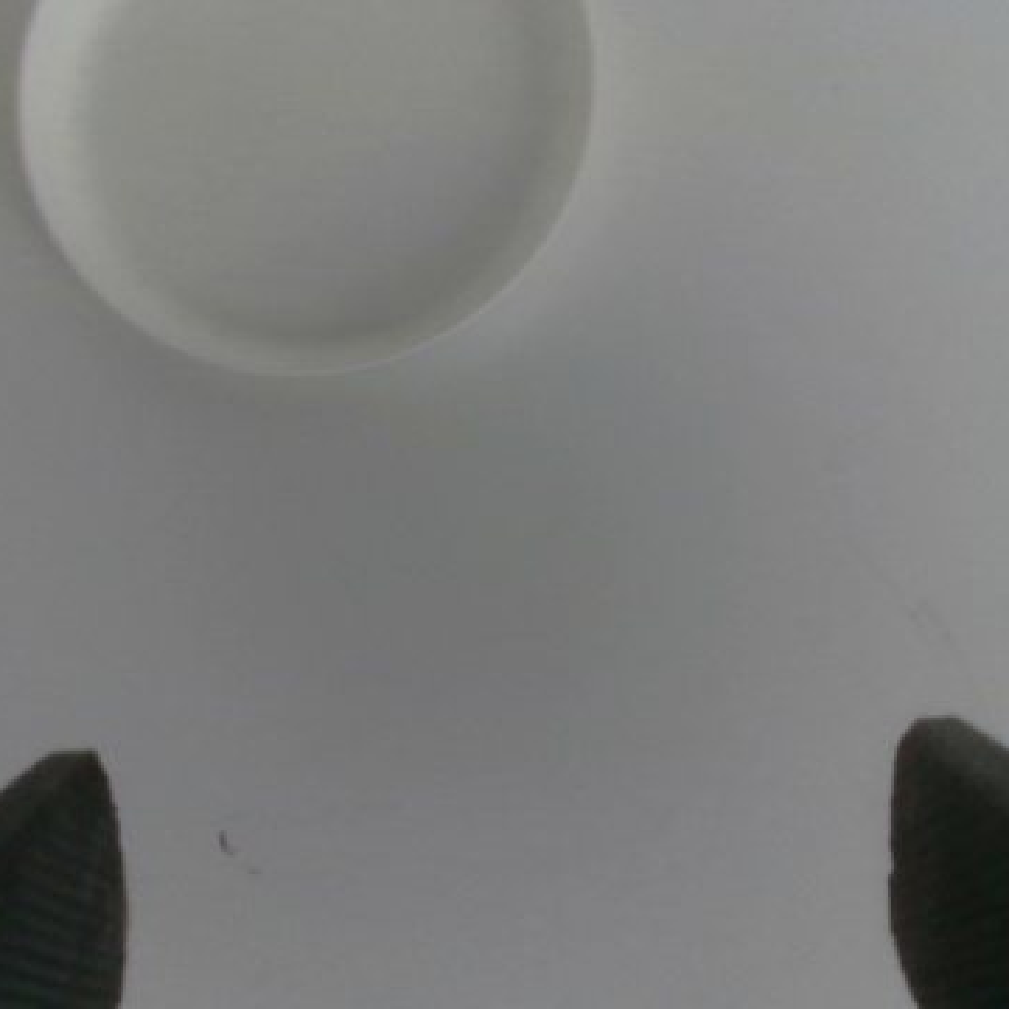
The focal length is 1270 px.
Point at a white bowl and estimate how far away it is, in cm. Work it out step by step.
Position in the image: (306, 169)
Edges: (32, 187), (570, 187)
Apparent span = 570 − 32 = 538 px
True span ≈ 17.6 cm
Distance from the camera = focal length × true span ÷ apparent span = 1270 × 17.6 ÷ 538 = 41.5 cm
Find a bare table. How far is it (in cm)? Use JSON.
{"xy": [707, 561], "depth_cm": 37.8}
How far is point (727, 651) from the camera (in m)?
0.37
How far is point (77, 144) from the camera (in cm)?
42.7
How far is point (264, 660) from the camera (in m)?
0.39
